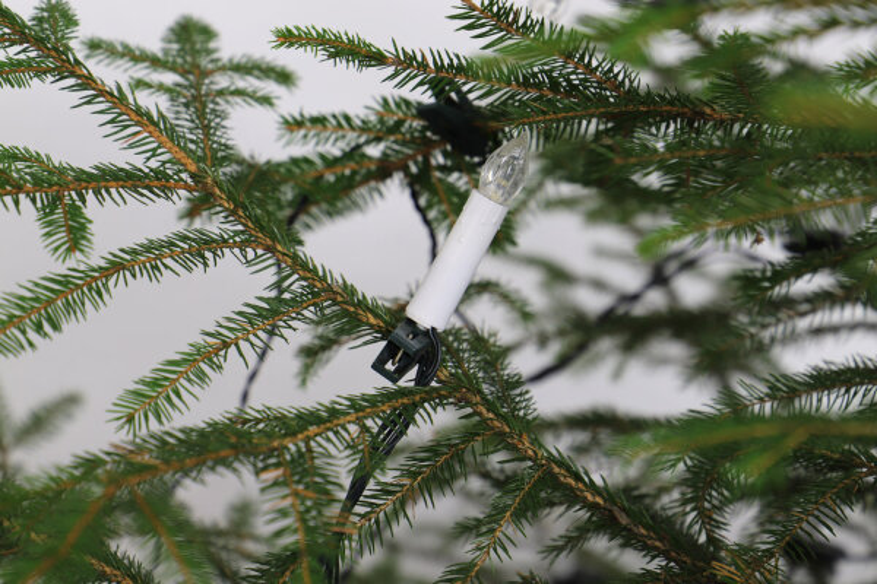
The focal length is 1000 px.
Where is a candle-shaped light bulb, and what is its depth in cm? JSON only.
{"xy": [456, 260], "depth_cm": 50.7}
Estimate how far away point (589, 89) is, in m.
0.528
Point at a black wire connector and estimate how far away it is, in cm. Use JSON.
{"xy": [405, 351], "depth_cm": 48.7}
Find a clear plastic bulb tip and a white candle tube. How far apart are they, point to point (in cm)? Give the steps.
Clear plastic bulb tip: at (506, 171), depth ≈ 53.2 cm
White candle tube: at (456, 262), depth ≈ 50.7 cm
Difference across the image ≈ 5.6 cm
Depth difference = 53.2 − 50.7 = 2.5 cm
Straight-line distance = √(difference across the image² + depth difference²) = √(5.6² + 2.5²) = 6.1 cm
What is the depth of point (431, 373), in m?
0.490
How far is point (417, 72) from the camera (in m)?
0.524
